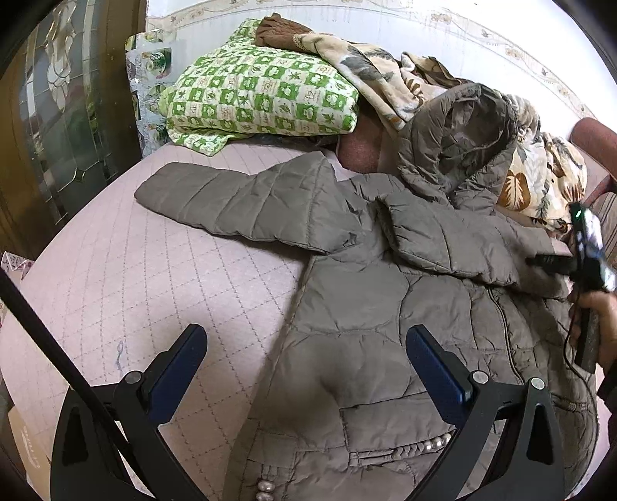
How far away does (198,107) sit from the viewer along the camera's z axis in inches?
17.07

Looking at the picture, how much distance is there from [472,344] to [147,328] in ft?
1.07

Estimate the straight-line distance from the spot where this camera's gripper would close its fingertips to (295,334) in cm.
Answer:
6.1

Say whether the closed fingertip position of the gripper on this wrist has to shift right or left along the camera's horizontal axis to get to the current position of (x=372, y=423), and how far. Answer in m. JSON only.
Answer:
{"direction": "right", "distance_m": 0.047}

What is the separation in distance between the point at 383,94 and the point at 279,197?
1.153ft

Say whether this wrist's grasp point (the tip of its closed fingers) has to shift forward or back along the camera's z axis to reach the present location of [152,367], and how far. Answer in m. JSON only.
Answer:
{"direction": "back", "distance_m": 0.063}

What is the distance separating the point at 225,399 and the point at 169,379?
118mm

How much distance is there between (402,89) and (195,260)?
1.736 feet

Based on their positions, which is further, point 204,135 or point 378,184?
point 204,135

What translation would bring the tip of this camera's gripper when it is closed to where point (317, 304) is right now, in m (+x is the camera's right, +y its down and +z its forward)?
(0.009, 0.007, 0.073)

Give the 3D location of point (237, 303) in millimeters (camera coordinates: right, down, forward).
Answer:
(-71, 47, 232)

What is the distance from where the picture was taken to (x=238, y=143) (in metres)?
0.53

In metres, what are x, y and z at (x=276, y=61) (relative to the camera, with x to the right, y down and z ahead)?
(-0.066, -0.428, 0.386)

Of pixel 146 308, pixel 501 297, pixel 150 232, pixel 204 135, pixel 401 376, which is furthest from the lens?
pixel 204 135

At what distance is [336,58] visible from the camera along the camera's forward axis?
1.208 ft

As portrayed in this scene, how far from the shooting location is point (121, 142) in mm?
614

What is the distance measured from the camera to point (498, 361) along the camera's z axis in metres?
0.17

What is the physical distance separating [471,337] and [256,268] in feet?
0.81

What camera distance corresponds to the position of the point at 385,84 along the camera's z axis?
0.37m

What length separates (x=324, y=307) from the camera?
20.1cm

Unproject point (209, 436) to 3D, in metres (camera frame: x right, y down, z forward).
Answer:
(-0.077, 0.140, 0.135)

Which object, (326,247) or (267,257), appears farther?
(267,257)

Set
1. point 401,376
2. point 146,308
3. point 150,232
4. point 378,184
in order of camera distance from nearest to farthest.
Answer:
point 401,376, point 146,308, point 150,232, point 378,184

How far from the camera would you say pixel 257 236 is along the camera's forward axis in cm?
26.9

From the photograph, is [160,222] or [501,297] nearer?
[501,297]

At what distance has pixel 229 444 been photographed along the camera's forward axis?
0.436ft

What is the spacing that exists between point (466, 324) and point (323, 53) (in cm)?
56.1
